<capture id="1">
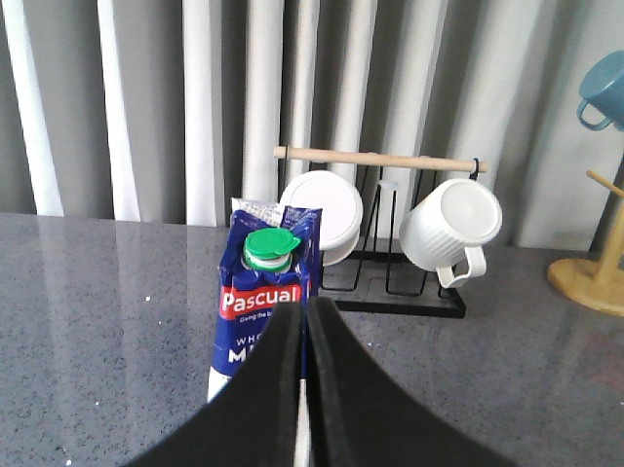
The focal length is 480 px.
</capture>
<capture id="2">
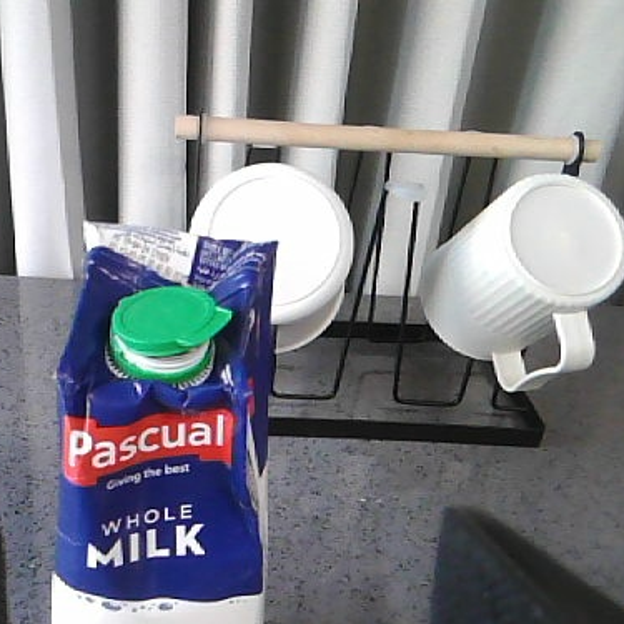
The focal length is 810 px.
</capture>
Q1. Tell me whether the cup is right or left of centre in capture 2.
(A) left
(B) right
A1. B

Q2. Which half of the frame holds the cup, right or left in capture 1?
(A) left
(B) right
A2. B

